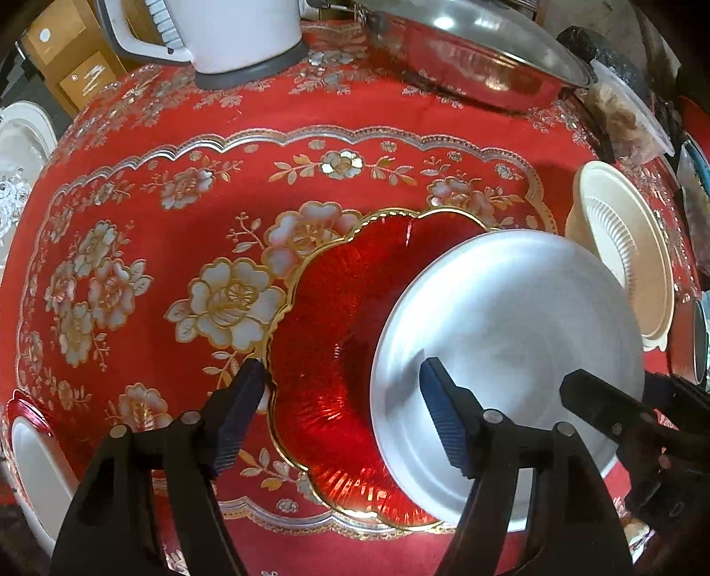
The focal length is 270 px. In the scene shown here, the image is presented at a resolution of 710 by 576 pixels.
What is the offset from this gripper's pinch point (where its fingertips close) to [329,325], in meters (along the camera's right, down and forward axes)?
(-0.006, -0.016, 0.014)

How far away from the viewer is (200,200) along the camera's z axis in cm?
16.9

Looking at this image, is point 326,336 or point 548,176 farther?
point 548,176

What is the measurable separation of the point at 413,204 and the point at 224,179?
0.132 m

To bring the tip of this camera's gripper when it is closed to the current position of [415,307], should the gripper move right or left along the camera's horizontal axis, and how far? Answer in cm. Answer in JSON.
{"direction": "right", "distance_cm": 3.0}

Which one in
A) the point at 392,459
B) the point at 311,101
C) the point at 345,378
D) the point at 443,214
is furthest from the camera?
the point at 311,101

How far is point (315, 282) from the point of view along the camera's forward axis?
0.493ft

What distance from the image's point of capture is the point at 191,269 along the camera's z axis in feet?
0.513

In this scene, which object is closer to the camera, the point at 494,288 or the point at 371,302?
the point at 494,288

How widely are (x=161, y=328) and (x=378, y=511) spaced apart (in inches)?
6.77

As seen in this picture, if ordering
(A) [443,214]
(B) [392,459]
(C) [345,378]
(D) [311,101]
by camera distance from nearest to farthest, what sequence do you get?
(B) [392,459] → (C) [345,378] → (A) [443,214] → (D) [311,101]

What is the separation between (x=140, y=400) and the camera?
0.134 m

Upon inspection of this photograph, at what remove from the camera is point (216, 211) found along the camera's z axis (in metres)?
0.167

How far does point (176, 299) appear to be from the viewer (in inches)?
5.96

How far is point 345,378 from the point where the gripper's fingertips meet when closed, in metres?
0.013

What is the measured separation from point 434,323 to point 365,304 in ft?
0.142

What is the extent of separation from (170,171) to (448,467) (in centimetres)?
27.4

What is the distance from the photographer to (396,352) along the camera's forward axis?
0.351ft

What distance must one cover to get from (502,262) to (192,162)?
226mm

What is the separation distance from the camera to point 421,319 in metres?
0.111

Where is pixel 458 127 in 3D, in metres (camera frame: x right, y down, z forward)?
(0.097, -0.136, 0.184)

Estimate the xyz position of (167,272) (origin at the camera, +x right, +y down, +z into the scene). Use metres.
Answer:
(-0.116, -0.012, 0.156)

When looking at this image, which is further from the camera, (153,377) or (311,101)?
(311,101)

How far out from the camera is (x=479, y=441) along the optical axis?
0.064 meters

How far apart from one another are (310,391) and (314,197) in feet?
0.381

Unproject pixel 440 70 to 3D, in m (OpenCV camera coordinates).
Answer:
(0.081, -0.181, 0.160)

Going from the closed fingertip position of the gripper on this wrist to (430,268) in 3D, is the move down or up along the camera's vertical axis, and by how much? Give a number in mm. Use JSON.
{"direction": "up", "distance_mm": 44}
